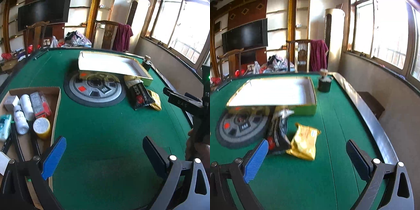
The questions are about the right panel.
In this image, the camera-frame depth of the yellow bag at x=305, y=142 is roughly 7.9 inches.
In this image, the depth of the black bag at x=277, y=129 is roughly 7.7 inches.
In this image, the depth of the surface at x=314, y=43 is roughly 40.0 inches.
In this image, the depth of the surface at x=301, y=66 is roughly 47.5 inches.
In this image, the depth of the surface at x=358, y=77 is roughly 55.1 inches.
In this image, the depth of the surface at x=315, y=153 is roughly 7.6 inches.
